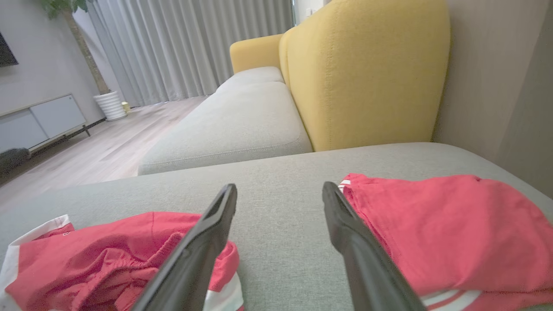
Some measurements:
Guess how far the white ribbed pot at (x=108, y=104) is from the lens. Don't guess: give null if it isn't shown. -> 290.3 cm.
